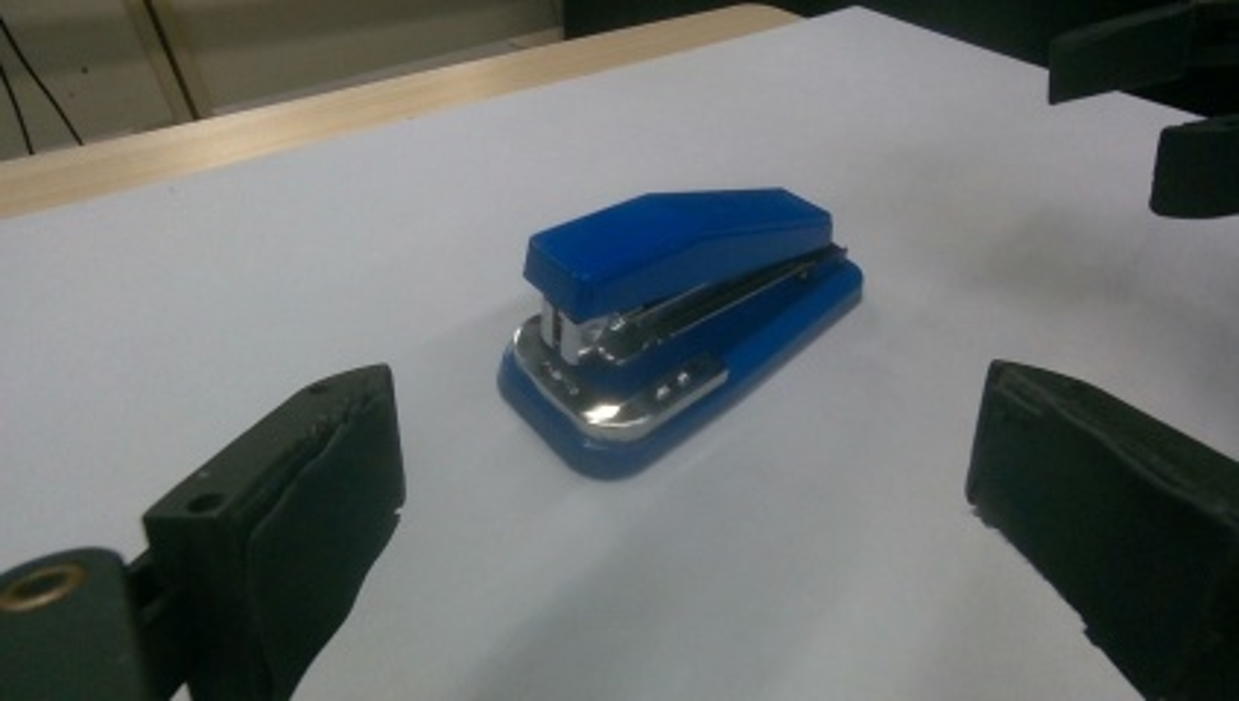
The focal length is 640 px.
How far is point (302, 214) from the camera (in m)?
0.25
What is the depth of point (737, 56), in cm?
40.7
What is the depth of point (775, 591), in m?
0.15
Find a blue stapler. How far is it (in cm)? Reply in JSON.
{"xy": [694, 281], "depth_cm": 17.3}
